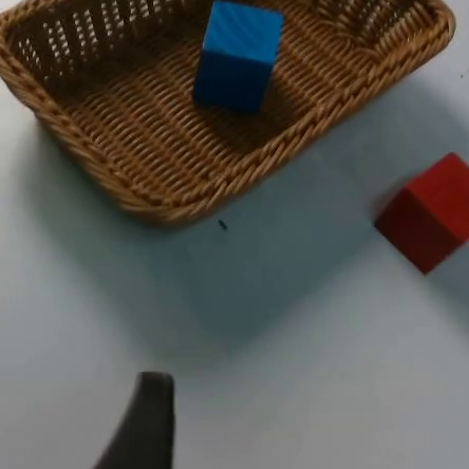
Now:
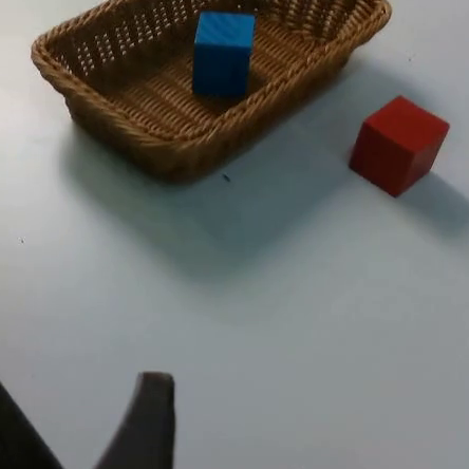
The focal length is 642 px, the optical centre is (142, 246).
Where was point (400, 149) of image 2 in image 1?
[445, 232]
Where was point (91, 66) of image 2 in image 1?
[65, 50]
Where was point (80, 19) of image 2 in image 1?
out of view
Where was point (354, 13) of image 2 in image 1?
[406, 16]
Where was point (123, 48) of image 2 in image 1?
[108, 27]
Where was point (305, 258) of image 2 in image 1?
[308, 355]
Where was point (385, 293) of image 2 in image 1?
[398, 415]
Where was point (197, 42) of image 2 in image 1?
[205, 48]
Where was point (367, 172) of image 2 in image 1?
[394, 240]
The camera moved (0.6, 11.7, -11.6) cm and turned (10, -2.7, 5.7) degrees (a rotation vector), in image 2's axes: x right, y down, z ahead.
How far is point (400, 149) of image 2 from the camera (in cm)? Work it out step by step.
Match in image 1: (445, 232)
Lens distortion: small
Corrected for the turn = (445, 232) rotated by (-10, 2.7, -5.7) degrees = (488, 313)
Parallax in y = 313 - 149 = 164 px
Pixels from centre = 313 - 246 = 67 px
Depth = (focal length * move down - pixels from centre * move ahead) / parallax = (642 * 11.7 - 67 * (-11.6)) / 164 = (7511.4 - (-777.2)) / 164 = 8288.6 / 164 = 50.5 cm
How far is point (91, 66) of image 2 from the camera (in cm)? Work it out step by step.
Match in image 1: (65, 50)
Lens distortion: small
Corrected for the turn = (65, 50) rotated by (-10, 2.7, -5.7) degrees = (85, 175)
Parallax in y = 175 - 66 = 109 px
Pixels from centre = 175 - 246 = -71 px
Depth = (focal length * move down - pixels from centre * move ahead) / parallax = (642 * 11.7 - (-71) * (-11.6)) / 109 = (7511.4 - 823.6) / 109 = 6687.8 / 109 = 61.4 cm
